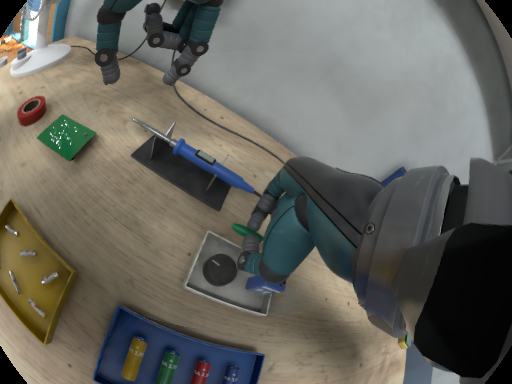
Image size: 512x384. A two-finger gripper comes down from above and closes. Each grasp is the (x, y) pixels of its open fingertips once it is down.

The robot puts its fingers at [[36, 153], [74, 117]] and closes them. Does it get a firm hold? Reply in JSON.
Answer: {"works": true}

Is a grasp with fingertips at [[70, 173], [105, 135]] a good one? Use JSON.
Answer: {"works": false, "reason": "slips"}

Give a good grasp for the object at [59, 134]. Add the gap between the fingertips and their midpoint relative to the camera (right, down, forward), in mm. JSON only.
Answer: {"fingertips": [[47, 159], [83, 124]], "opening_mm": 82, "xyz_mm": [-267, -73, 143]}

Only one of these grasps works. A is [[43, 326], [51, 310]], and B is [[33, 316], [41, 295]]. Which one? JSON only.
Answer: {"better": "B", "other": "slips"}

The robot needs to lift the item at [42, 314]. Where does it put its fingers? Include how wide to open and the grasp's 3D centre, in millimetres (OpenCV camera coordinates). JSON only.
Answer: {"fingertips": [[35, 316], [44, 301]], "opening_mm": 25, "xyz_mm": [-208, 112, 48]}

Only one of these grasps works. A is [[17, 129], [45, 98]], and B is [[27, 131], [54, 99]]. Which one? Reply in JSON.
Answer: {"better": "A", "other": "slips"}

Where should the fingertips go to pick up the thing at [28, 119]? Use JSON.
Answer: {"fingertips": [[14, 124], [50, 103]]}

